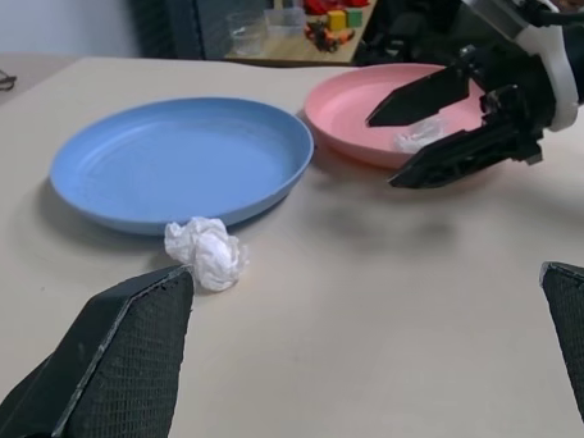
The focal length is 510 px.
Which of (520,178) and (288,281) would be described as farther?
(520,178)

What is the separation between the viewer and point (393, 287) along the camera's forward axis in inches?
11.41

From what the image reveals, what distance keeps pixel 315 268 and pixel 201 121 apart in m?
0.23

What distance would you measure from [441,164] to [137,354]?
0.27 meters

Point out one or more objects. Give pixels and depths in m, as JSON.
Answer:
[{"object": "small white crumpled scrap", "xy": [420, 131], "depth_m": 0.395}]

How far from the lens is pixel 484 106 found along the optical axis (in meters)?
0.31

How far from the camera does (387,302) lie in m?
0.28

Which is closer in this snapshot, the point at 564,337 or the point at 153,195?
the point at 564,337

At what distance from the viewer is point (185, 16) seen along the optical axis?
1049 mm

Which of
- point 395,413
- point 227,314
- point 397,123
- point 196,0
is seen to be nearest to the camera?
point 395,413

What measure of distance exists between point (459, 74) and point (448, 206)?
0.09 metres

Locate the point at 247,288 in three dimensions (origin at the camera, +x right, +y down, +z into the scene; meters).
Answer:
(-0.025, 0.041, 0.297)

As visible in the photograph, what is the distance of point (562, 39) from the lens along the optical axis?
0.938 feet

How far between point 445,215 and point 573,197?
0.327 ft

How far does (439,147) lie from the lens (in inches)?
12.18

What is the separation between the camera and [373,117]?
1.199ft

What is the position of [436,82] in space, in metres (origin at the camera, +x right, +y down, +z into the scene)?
(0.102, -0.096, 0.350)

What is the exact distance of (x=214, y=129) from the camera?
457 mm
